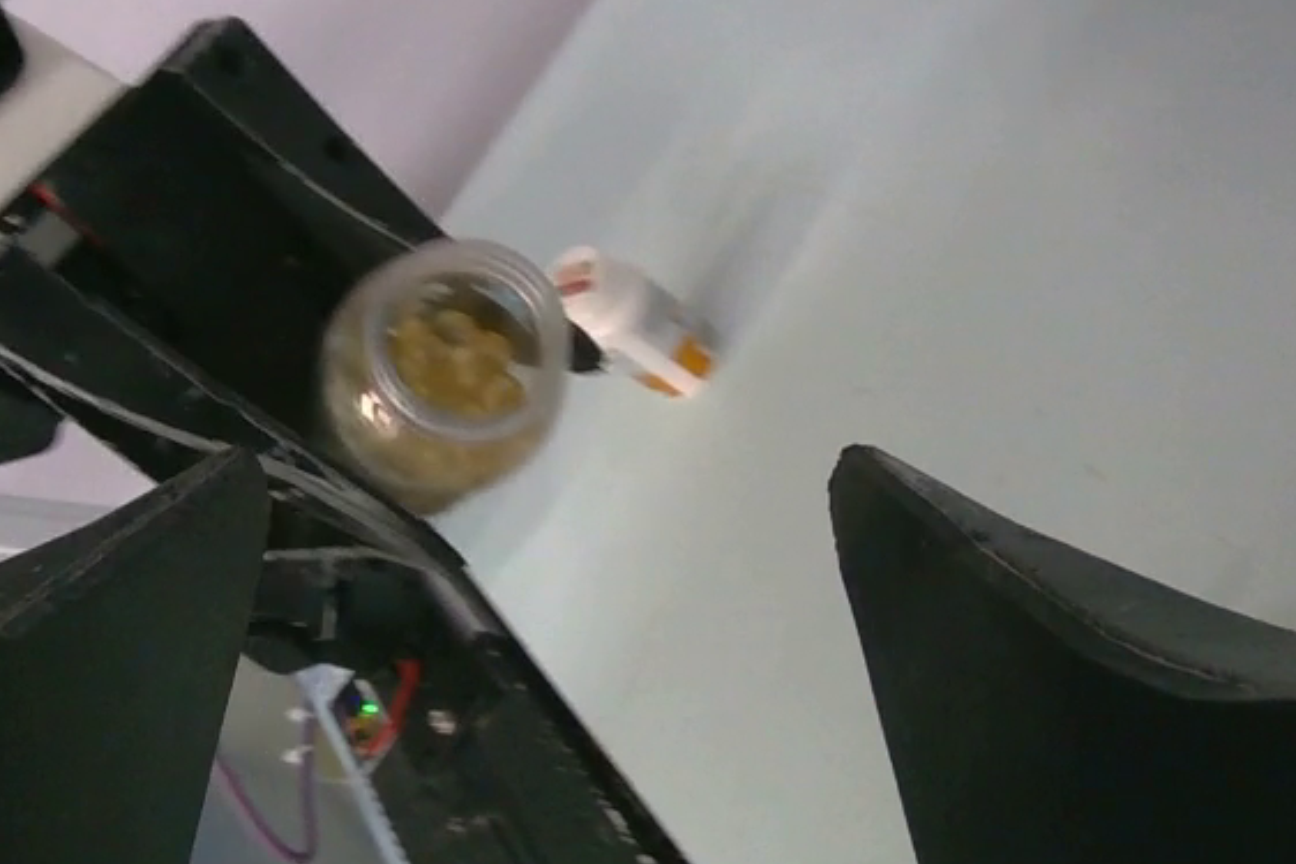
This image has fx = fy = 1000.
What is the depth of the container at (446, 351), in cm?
19.6
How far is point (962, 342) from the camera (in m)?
0.465
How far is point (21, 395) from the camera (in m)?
0.328
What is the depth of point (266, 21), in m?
0.746
